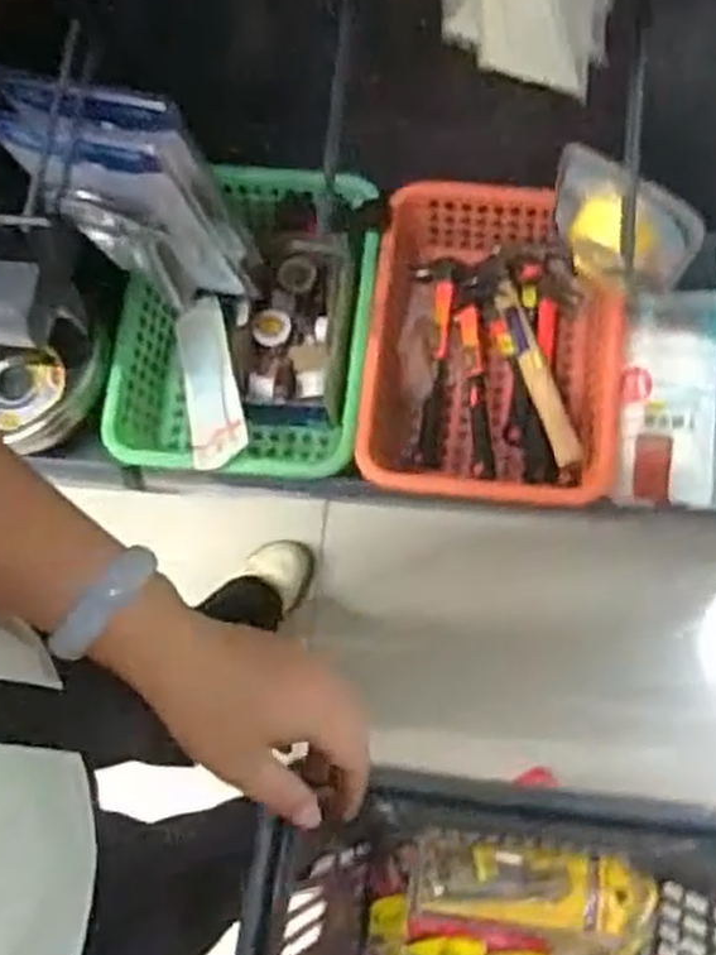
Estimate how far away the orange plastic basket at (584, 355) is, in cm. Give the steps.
Edges: (488, 184), (488, 505)
True span ~ 39.3 cm
Span in the image = 505 - 184 = 321 px
Focal length ~ 960 px
Distance = focal length * true span / span in the image = 960 * 39.3 / 321 = 117.5 cm
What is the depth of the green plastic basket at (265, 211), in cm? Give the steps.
Edges: (243, 166), (243, 481)
True span ~ 38.1 cm
Span in the image = 481 - 166 = 315 px
Distance = focal length * true span / span in the image = 960 * 38.1 / 315 = 116.1 cm
